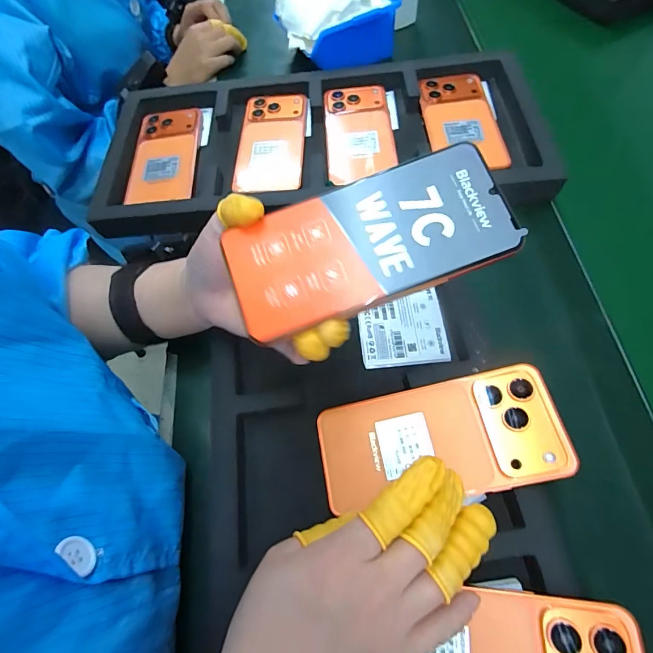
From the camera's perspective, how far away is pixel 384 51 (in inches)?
20.49

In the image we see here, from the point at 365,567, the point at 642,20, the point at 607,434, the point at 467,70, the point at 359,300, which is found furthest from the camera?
the point at 642,20

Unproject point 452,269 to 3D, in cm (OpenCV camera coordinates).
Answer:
(6.9, -3.1, 20.9)

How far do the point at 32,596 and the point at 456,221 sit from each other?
270 mm

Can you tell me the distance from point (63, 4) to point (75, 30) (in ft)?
0.109

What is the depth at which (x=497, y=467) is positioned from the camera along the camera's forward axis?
246mm

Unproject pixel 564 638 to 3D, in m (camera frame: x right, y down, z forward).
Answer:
(0.128, 0.167, 0.203)

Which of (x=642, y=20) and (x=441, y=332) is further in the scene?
(x=642, y=20)

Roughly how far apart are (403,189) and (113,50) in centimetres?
51.7

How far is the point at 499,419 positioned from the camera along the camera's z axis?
0.257 meters

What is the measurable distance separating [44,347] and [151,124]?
0.373 metres

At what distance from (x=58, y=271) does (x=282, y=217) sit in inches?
7.66

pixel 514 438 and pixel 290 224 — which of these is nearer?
pixel 290 224

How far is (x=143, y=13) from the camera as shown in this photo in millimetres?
563

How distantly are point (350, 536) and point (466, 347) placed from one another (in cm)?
17.6

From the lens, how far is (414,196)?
0.723 feet

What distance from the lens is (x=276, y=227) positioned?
224 millimetres

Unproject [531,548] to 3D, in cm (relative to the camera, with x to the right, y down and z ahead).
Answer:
(12.6, 13.6, 23.2)

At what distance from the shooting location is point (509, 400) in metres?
0.260

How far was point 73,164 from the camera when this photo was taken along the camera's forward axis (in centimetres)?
48.7

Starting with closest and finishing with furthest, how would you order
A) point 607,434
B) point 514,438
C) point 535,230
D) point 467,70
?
1. point 514,438
2. point 607,434
3. point 535,230
4. point 467,70

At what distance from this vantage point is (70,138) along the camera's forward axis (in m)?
0.492

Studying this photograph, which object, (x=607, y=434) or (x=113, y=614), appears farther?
(x=607, y=434)
